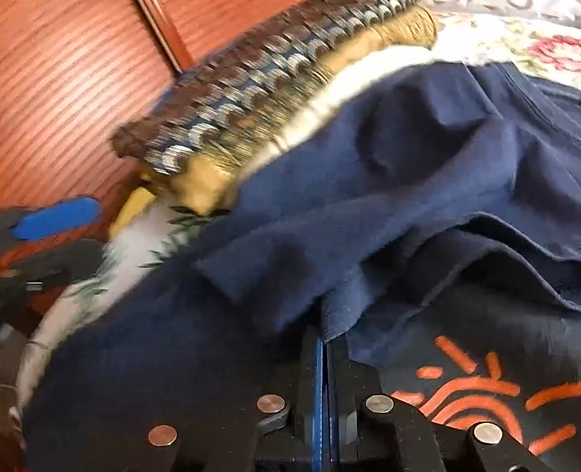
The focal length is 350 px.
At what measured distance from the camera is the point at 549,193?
127 millimetres

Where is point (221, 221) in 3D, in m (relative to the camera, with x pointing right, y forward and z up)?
(-0.032, 0.161, 0.007)

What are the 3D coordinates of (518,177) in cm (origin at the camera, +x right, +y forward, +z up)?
(10.5, 13.8, 2.8)

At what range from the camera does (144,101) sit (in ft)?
2.143

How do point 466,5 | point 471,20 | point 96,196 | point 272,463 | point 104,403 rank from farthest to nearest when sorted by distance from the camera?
point 466,5
point 471,20
point 96,196
point 104,403
point 272,463

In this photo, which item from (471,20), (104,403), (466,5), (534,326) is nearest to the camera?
(534,326)

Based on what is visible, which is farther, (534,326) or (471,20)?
(471,20)

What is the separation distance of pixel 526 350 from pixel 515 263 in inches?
1.24

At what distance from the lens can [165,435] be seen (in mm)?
63

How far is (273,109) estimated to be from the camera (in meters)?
0.173

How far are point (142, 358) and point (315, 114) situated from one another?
0.146m

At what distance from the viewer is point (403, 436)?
61 millimetres

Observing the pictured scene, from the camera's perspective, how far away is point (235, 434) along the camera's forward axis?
65mm

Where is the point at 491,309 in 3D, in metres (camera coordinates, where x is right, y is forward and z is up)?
(0.072, 0.111, -0.027)

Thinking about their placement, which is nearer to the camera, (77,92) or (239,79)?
(239,79)

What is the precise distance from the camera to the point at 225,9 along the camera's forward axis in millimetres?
702

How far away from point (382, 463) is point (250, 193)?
0.123m

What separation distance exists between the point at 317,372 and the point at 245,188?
0.095 metres

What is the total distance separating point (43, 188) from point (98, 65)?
0.835 ft

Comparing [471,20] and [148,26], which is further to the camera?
[471,20]

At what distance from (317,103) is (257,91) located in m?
0.033

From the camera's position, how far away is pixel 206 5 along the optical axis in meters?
0.665

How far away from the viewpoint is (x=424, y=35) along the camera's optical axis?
8.64 inches
